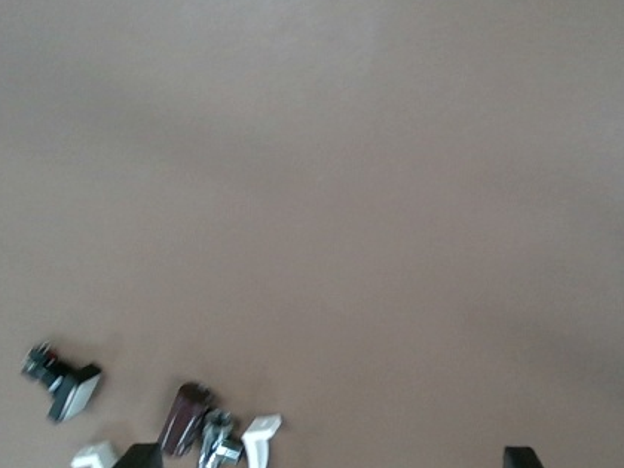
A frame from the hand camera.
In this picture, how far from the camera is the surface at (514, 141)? 39.7 cm
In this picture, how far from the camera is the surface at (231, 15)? 42.4 cm
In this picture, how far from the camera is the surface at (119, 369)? 52.0 cm
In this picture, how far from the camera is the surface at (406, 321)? 44.8 cm
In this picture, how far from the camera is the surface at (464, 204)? 41.5 cm
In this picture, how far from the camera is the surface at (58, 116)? 47.4 cm
